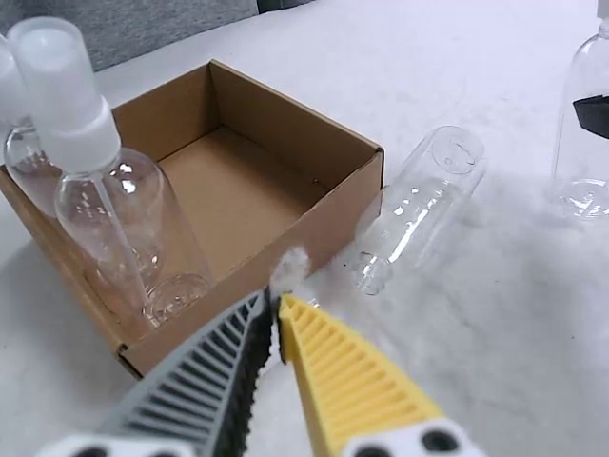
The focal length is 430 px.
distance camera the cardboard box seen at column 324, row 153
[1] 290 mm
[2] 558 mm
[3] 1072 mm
1
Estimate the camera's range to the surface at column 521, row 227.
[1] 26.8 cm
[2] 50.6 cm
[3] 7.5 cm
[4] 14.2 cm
1
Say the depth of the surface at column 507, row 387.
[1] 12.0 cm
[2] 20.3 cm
2
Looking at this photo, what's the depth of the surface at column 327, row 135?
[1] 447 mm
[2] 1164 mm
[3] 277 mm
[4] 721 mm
3
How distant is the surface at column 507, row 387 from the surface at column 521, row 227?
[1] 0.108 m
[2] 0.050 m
1
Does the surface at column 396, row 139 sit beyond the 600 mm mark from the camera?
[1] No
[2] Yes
1
